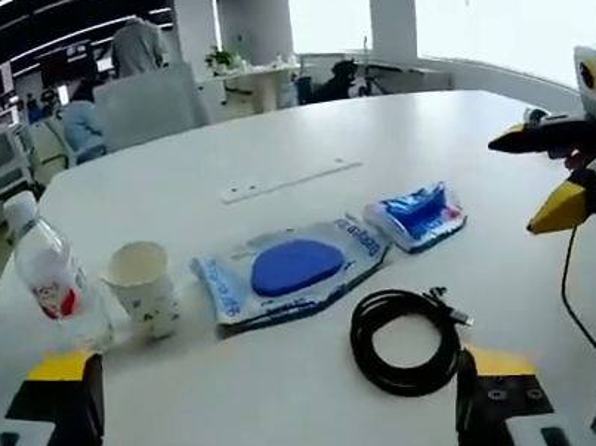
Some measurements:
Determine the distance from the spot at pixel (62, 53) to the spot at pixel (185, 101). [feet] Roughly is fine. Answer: 8 feet.
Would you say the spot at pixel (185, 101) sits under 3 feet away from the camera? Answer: No.
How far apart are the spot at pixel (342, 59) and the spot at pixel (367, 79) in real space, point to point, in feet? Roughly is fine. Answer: 1 foot.
